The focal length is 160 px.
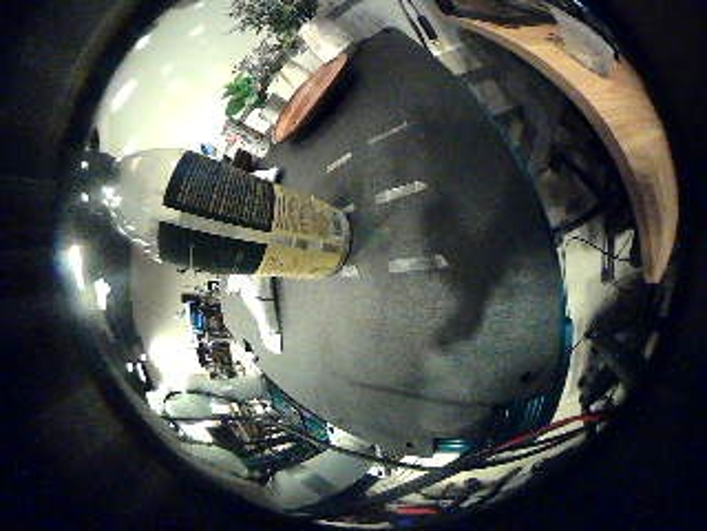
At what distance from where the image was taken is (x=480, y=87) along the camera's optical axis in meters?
0.578

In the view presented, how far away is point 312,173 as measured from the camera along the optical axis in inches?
9.59

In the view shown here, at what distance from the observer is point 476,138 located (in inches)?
4.60

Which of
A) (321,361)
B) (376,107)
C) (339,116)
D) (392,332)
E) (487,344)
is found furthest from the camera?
(339,116)

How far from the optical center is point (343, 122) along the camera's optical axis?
0.769 ft

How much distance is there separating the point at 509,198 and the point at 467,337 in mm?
102

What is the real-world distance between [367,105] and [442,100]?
0.388ft

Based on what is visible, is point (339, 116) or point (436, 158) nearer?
point (436, 158)

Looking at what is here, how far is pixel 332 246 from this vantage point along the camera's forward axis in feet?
0.463

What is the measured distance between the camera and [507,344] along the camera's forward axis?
7.5 cm

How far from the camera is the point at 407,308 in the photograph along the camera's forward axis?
4.72 inches

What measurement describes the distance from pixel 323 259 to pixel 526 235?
0.514 ft

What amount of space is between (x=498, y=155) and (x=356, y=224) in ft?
0.463

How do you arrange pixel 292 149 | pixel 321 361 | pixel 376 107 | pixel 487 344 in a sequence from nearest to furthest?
pixel 487 344, pixel 321 361, pixel 376 107, pixel 292 149

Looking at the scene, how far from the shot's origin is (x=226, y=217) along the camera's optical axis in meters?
0.071

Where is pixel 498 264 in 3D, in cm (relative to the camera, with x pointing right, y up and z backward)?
(8.0, -2.7, -9.3)

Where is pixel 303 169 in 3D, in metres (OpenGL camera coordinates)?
(-0.130, 0.096, -0.268)

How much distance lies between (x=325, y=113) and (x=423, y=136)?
24.4 cm

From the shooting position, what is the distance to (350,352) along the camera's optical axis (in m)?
0.136

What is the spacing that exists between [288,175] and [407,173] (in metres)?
0.264

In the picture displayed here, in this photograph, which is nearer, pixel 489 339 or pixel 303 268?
pixel 489 339

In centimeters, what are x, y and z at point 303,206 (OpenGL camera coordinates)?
(-5.8, 1.4, -12.3)

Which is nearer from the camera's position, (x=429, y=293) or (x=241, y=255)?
(x=241, y=255)
